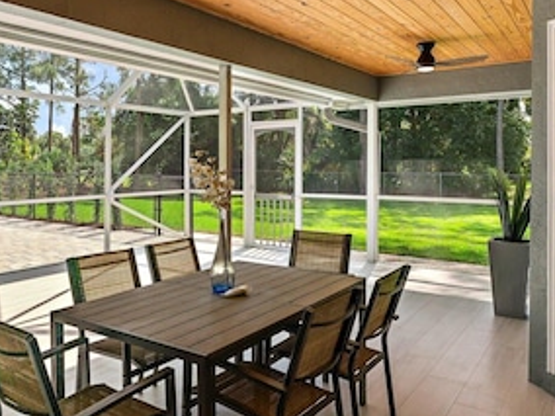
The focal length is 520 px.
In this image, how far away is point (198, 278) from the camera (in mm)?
3043

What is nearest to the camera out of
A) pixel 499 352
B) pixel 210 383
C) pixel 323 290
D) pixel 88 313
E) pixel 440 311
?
pixel 210 383

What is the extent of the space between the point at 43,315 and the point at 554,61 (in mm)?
4196

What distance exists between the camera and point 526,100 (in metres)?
6.74

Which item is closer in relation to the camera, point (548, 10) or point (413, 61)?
point (548, 10)

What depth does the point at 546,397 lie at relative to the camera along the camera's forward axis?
334cm

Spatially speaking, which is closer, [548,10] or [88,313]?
[88,313]

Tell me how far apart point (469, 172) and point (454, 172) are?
18 cm

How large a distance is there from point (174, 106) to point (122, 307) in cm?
590

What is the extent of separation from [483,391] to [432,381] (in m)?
0.28

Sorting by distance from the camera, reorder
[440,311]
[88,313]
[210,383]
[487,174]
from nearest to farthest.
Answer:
1. [210,383]
2. [88,313]
3. [440,311]
4. [487,174]

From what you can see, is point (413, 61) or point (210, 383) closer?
point (210, 383)

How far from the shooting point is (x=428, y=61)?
497 centimetres

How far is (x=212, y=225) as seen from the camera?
868cm

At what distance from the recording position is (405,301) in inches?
211

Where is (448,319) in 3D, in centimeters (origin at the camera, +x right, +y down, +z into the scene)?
(143, 94, 485)

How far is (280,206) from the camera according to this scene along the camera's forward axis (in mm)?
8061

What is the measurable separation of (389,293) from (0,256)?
4.89m

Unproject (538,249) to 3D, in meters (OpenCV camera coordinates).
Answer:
(1.55, 0.23, 3.42)

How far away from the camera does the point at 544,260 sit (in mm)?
3380

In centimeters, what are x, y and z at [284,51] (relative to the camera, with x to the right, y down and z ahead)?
(4, -150, 491)

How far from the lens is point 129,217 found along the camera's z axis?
7.43 meters

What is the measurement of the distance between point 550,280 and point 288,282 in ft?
5.11
